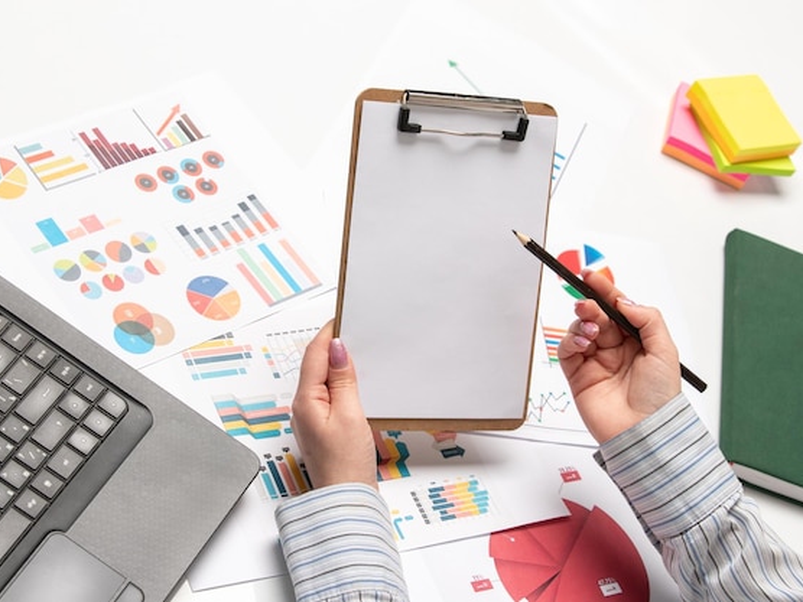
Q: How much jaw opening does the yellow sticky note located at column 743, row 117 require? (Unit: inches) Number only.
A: 2.6
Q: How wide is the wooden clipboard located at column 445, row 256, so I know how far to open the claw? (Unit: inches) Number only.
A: 5.2
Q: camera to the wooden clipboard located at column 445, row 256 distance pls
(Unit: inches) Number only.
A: 38.3
